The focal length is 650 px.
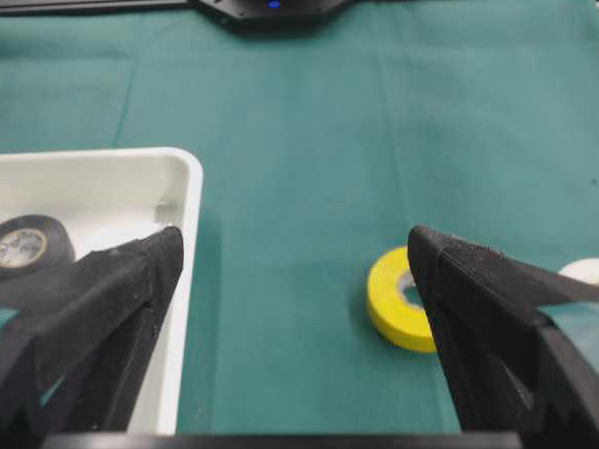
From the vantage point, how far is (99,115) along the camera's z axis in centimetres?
59.2

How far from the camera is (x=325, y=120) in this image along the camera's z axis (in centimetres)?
57.9

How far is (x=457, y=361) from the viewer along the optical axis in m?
0.135

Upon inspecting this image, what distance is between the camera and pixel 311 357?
1.387 feet

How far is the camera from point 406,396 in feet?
1.323

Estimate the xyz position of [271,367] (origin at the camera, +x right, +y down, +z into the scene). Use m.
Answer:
(-0.018, 0.092, 0.418)

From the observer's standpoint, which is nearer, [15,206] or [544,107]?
[15,206]

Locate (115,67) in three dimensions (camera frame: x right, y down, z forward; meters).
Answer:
(-0.184, -0.157, 0.640)

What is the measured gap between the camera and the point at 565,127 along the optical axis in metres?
0.566

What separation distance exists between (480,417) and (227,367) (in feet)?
1.015

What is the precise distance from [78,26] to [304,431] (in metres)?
0.512

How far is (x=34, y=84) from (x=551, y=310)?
0.621m

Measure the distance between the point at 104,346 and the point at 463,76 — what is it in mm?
546

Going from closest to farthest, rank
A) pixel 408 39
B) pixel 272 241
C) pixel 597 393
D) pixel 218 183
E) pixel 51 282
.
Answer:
1. pixel 597 393
2. pixel 51 282
3. pixel 272 241
4. pixel 218 183
5. pixel 408 39

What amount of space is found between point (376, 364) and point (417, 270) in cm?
27.3

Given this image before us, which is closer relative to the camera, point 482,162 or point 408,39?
point 482,162

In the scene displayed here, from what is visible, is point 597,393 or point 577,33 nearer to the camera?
point 597,393

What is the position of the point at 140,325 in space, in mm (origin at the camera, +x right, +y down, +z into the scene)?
(-34, 22, 140)

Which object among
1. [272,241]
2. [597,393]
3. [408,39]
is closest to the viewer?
[597,393]

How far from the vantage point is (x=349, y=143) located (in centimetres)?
55.8

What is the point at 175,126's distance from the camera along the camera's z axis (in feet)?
1.896

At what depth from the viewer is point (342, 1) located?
679 millimetres

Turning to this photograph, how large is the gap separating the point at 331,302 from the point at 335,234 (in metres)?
0.062
